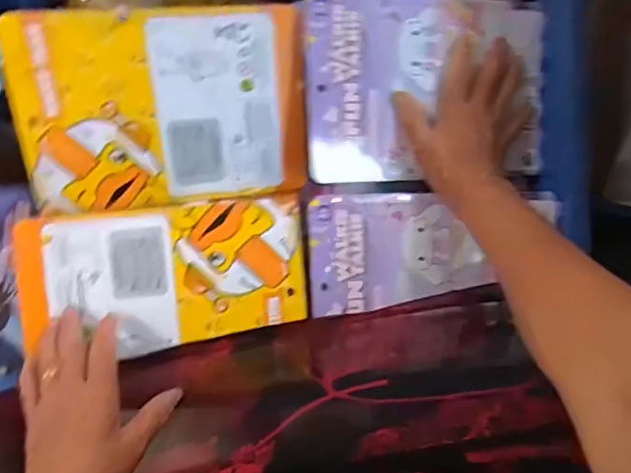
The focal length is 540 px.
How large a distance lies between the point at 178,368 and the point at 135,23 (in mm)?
293

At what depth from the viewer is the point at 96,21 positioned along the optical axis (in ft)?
1.47

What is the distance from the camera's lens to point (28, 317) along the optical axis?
0.47m

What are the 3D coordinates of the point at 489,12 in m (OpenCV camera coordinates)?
(0.173, -0.223, 0.539)

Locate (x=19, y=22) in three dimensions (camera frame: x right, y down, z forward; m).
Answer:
(-0.238, -0.172, 0.437)

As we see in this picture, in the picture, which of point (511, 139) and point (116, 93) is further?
point (511, 139)

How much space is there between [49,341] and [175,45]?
273mm

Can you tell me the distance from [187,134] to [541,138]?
363 millimetres

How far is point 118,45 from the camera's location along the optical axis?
1.510ft

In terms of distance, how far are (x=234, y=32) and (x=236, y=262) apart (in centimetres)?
20.4

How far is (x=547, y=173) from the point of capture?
0.56 metres

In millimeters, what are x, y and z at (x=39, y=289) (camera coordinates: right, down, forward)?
(-242, 46, 473)

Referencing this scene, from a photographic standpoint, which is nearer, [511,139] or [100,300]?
[100,300]

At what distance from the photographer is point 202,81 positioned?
486 millimetres

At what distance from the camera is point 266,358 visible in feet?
1.55

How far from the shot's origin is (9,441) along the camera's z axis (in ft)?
1.44

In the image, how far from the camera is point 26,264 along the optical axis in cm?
46.9

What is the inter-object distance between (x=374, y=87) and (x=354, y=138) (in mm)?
50

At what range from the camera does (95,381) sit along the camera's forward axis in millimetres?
416

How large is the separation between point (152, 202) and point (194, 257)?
0.07 meters
